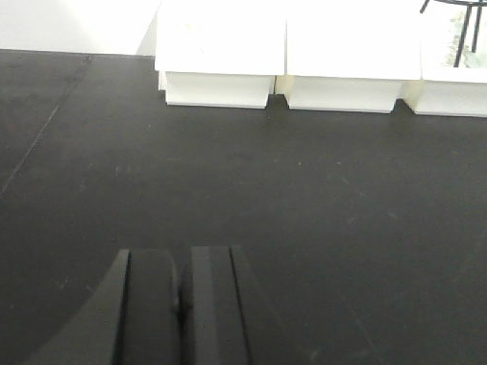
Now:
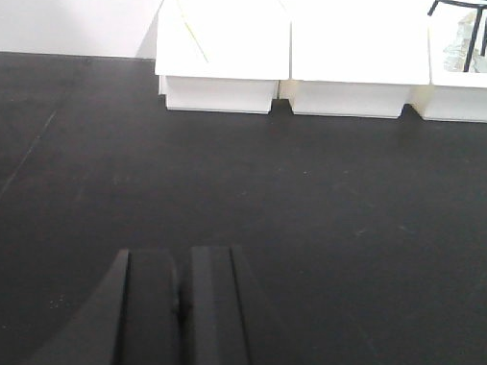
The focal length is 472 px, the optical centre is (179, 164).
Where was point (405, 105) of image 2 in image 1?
[398, 99]
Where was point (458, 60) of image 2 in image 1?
[449, 55]
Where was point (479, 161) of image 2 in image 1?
[468, 153]
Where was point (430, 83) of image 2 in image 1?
[421, 78]
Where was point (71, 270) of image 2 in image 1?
[75, 254]
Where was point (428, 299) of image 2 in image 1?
[415, 280]
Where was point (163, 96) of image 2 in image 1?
[163, 91]
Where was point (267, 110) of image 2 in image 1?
[264, 105]
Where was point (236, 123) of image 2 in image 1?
[234, 117]
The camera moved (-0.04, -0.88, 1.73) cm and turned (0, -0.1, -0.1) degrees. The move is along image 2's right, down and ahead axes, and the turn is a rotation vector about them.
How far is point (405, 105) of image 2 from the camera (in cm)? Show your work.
In image 1: (398, 99)
Lens distortion: small
With the camera's turn undone = (398, 99) rotated by (0, 0.1, 0.1) degrees = (399, 99)
Disparity in x = 399 − 405 = -6 px, too small to triangulate
Depth ≈ 62.5 cm
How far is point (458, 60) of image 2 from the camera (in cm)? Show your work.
In image 1: (449, 55)
Lens distortion: small
With the camera's turn undone = (449, 55) rotated by (0, 0.1, 0.1) degrees = (450, 55)
Disparity in x = 450 − 458 = -8 px, too small to triangulate
Depth ≈ 62.1 cm
